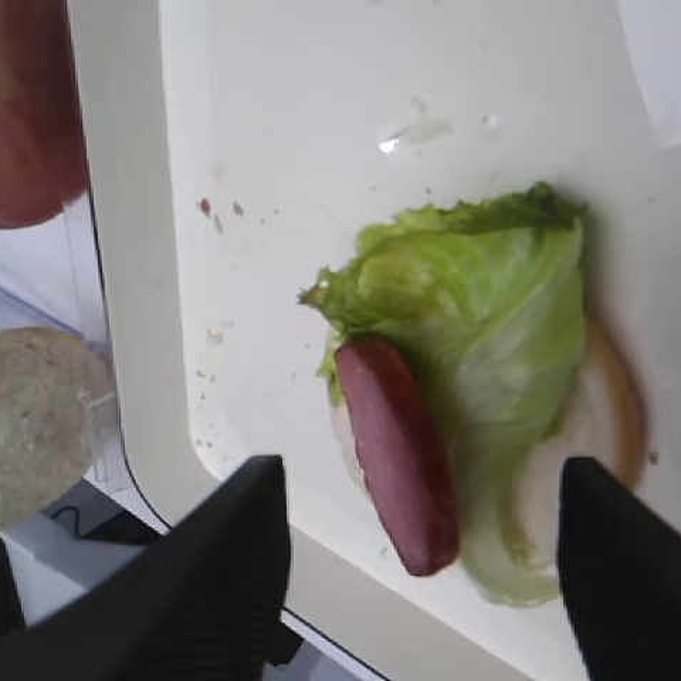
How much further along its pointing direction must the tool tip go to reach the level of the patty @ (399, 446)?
0.04 m
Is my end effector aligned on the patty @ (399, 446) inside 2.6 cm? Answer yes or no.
yes
